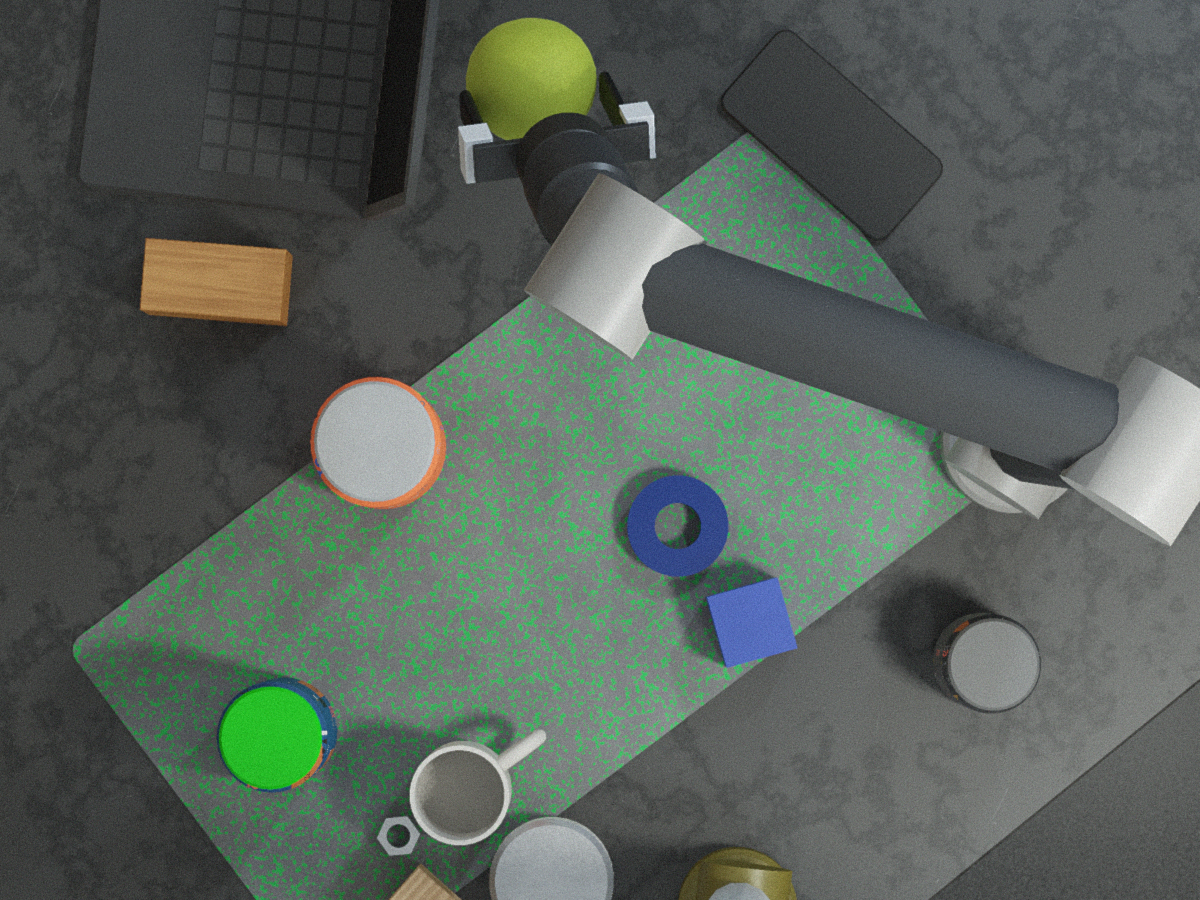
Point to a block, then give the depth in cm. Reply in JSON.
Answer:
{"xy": [216, 282], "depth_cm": 315.0}

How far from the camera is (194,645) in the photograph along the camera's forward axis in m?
3.212

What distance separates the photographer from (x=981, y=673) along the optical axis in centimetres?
310.4

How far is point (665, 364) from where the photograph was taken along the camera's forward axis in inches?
126.63

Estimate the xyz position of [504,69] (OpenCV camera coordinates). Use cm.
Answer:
(-5.9, -23.4, 285.8)

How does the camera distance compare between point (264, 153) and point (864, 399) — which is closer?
point (864, 399)

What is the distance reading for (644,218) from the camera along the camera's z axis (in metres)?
2.659

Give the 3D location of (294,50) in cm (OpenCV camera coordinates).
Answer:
(-21.1, -27.6, 321.2)

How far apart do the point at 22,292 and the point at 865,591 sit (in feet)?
2.032

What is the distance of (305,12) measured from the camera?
3.211 metres

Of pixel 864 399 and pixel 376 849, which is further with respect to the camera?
pixel 376 849

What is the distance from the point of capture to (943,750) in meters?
3.212

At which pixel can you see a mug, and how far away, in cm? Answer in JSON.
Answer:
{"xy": [466, 789], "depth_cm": 320.5}

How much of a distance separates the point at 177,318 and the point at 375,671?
28.0 cm

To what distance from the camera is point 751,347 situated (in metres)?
2.659

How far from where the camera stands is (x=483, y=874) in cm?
321.0

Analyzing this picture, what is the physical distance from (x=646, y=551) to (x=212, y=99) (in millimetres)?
433

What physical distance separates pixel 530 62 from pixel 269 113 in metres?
0.399
